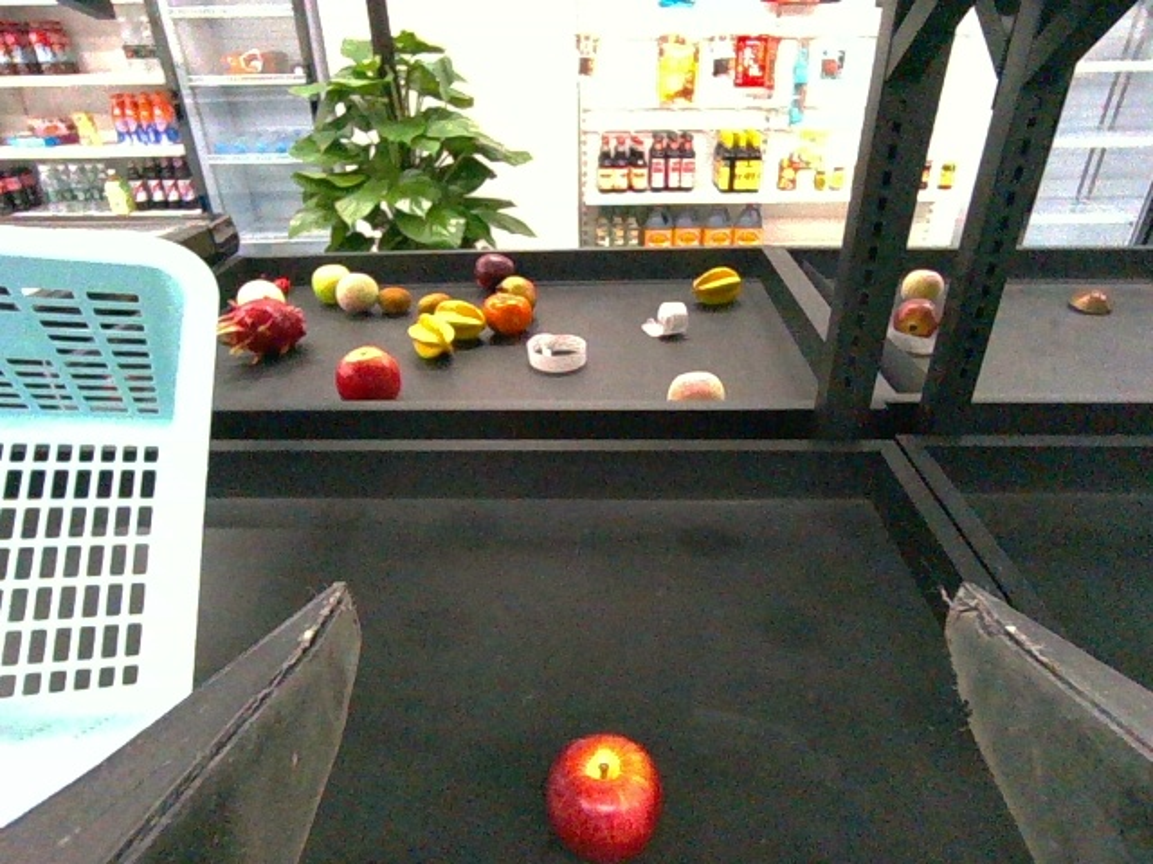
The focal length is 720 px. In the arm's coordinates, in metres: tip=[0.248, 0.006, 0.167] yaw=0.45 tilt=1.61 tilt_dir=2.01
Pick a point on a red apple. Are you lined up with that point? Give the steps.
Red apple: at (604, 794)
Going straight down, the gripper lands: below the picture
Error right in the picture ≈ 0.000 m
Error up in the picture ≈ 0.221 m
Picture right, in the arm's axes = (cos(yaw), sin(yaw)) = (cos(0.45), sin(0.45)) = (0.900, 0.435)
Picture up, in the arm's axes = (-sin(yaw), cos(yaw)) = (-0.435, 0.900)
Move = error right · picture right + error up · picture up = 0.000 · (0.900, 0.435) + 0.221 · (-0.435, 0.900) = (-0.096, 0.199) m
New position = tip + move = (0.248, 0.006) + (-0.096, 0.199) = (0.152, 0.205) m
Length of the move = √((-0.096)² + 0.199²) = 0.221 m
Lined up (within 0.02 m)? 0.221 ≥ 0.02, so no
